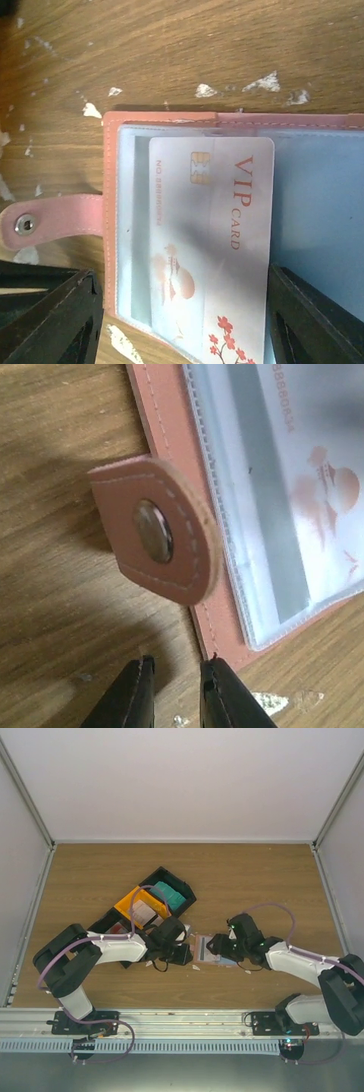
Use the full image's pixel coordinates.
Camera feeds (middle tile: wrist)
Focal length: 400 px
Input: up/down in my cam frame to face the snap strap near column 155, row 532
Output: up
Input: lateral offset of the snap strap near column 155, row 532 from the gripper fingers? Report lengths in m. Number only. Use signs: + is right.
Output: -0.004
